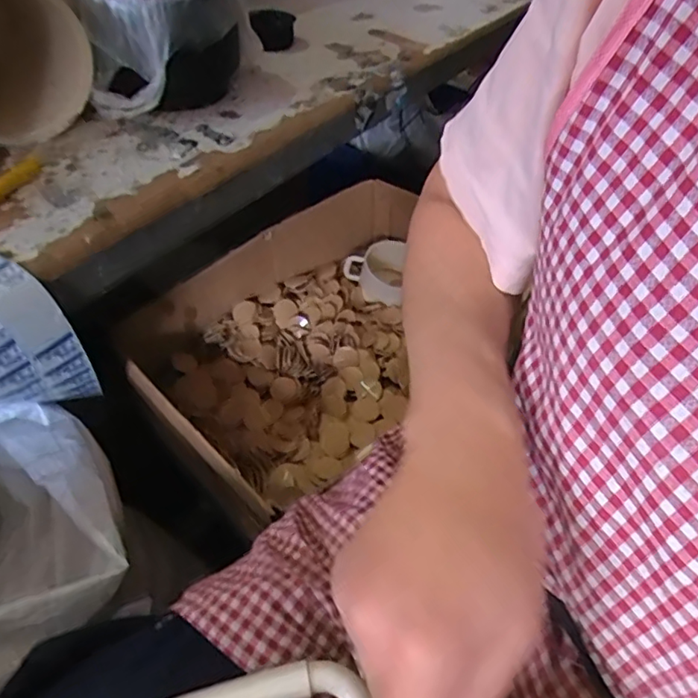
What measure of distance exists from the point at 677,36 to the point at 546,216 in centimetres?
8.3

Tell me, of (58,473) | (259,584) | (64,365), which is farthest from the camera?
(58,473)

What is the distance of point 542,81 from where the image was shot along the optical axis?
0.870 feet

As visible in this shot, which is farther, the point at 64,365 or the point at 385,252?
the point at 385,252

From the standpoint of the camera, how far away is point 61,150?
54.6cm

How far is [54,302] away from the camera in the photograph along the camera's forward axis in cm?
43.4

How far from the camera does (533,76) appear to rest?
10.82 inches

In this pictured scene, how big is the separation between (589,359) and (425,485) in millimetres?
81

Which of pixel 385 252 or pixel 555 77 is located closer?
pixel 555 77

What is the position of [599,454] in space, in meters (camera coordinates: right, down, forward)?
(0.099, 0.041, 0.227)

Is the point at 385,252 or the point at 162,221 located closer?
the point at 162,221

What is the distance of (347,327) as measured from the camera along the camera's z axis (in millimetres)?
752

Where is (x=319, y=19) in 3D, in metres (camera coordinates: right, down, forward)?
(-0.041, -0.459, 0.800)

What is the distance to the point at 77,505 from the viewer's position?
49.7cm

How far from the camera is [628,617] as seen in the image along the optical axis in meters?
0.240

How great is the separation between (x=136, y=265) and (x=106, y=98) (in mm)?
210

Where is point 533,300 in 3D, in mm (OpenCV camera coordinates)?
(92, -24, 286)

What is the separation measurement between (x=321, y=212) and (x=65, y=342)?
16.03 inches

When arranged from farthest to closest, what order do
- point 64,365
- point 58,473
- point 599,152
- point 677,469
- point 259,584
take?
1. point 58,473
2. point 64,365
3. point 259,584
4. point 599,152
5. point 677,469

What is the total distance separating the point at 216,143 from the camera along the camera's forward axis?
564mm

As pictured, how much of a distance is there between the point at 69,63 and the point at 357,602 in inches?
29.48

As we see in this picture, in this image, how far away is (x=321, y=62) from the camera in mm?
782

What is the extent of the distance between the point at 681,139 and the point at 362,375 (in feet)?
1.748
